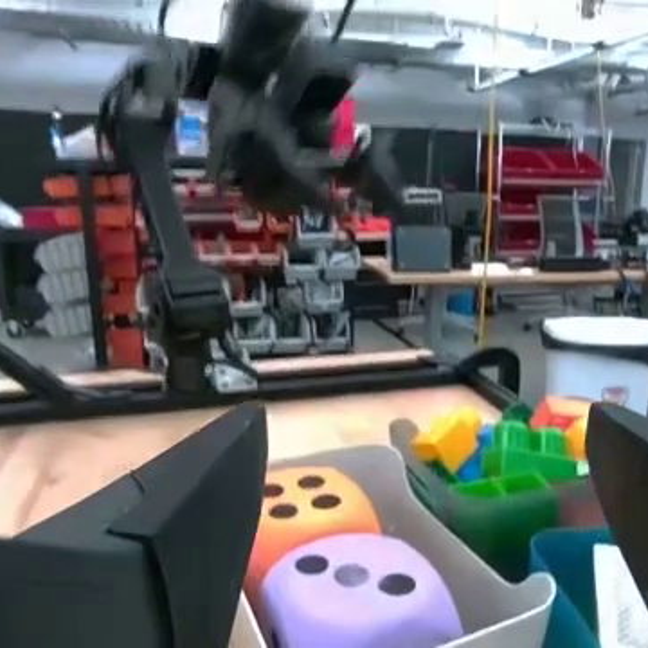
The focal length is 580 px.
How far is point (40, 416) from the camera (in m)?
0.658
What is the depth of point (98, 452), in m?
0.591
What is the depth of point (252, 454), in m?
0.093
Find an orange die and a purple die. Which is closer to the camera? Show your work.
Orange die: at (314, 506), depth ~ 34.1 cm
Purple die: at (355, 593), depth ~ 26.2 cm
Comparison: 26.2 < 34.1
Answer: purple die
